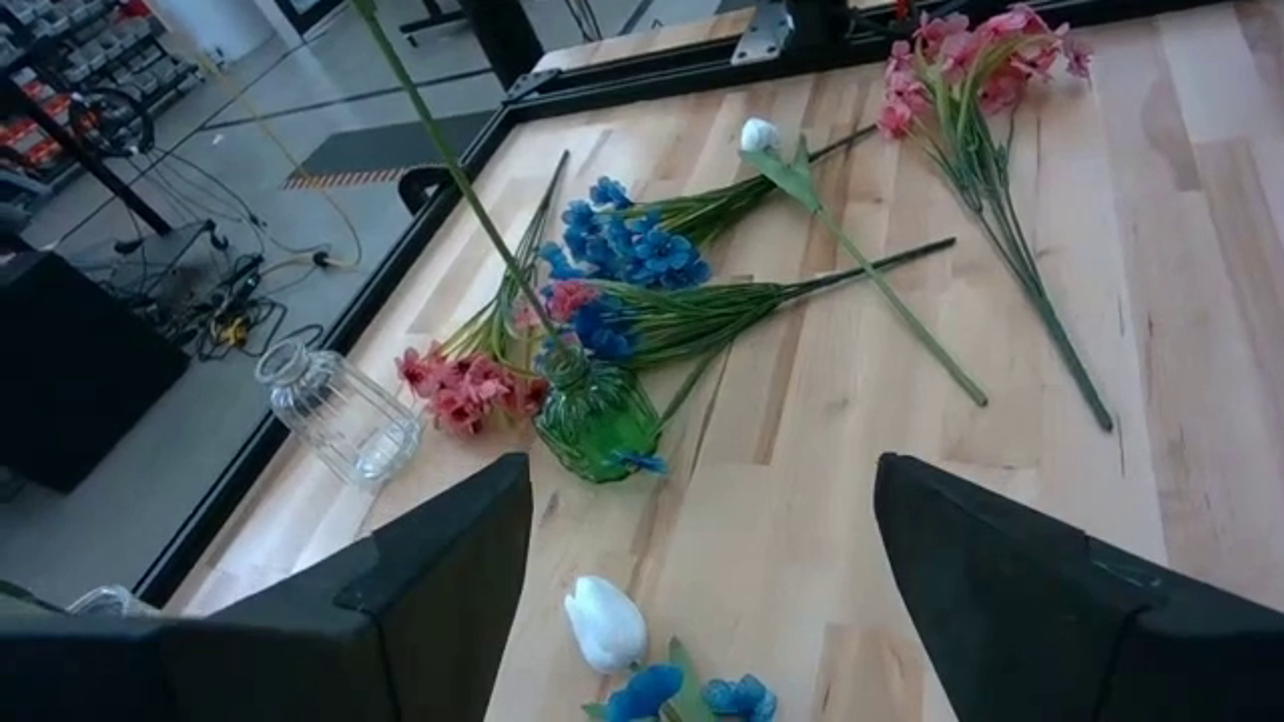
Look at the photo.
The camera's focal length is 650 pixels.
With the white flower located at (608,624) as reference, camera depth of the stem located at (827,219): farther.
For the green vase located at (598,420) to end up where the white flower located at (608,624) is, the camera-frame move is 1.0 centimetres to the right, 8.9 centimetres down and 7.4 centimetres back.
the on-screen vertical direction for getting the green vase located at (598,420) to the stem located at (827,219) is up
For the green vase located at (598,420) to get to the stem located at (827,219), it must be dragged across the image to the right.
